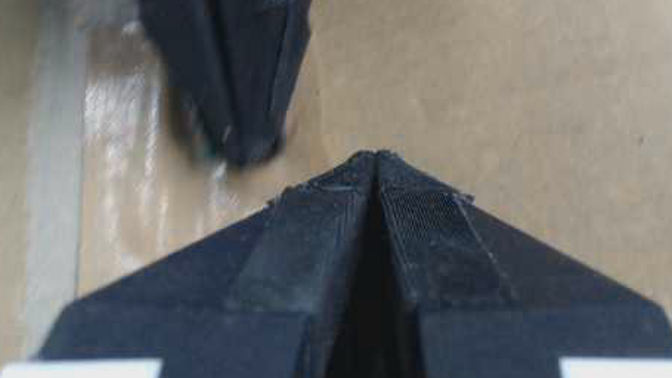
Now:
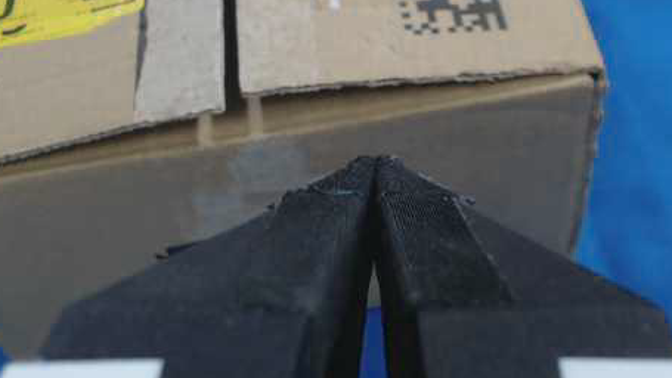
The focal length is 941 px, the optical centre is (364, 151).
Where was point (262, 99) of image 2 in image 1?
out of view
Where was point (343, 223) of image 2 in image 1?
on the gripper
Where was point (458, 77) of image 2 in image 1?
out of view
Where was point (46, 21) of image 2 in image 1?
out of view
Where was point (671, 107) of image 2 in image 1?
out of view
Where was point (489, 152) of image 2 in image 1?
out of view
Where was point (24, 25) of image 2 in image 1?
out of view
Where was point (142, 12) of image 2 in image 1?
out of view
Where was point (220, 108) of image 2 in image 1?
out of view
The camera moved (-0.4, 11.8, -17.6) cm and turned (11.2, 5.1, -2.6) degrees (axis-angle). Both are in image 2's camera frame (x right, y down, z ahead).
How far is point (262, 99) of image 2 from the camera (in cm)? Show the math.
Same point in image 1: out of view, so can't triangulate
Depth by eye: about 25.3 cm
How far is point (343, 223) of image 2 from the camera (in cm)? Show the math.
Same point in image 1: it moves with the camera, so can't triangulate
Depth by eye: about 10.8 cm
